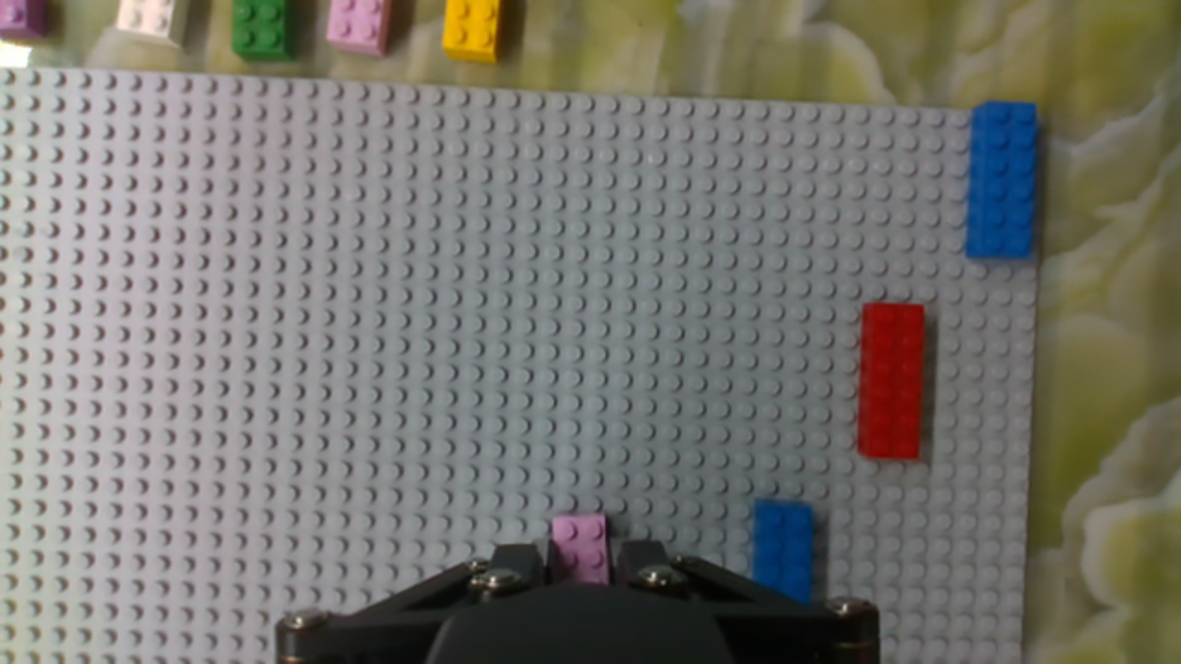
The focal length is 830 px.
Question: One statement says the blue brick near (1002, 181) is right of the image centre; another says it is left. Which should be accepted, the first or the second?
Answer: The first

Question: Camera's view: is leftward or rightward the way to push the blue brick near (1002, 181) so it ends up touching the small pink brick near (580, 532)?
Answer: Leftward

